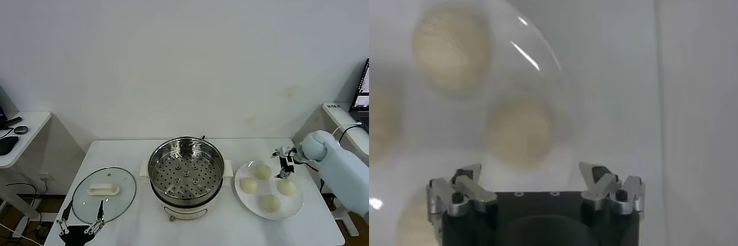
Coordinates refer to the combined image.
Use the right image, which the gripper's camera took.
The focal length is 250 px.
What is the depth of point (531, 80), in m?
0.301
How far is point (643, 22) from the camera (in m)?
0.388
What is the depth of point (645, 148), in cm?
38.3
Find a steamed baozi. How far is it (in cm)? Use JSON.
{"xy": [452, 47], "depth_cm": 26.8}
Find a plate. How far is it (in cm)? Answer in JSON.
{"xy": [570, 111], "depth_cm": 32.4}
